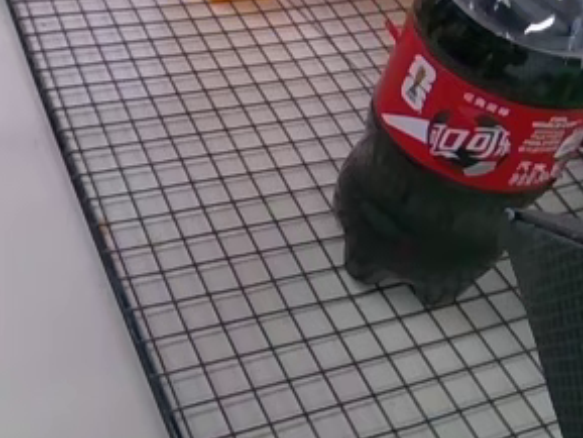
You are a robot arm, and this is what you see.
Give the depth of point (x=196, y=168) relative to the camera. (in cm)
32.1 cm.
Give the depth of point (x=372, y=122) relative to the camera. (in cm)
29.8 cm.
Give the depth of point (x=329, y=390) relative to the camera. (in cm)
27.0 cm.
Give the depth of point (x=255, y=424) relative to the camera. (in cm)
25.3 cm.
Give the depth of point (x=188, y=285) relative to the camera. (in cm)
28.2 cm.
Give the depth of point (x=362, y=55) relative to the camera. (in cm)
39.9 cm.
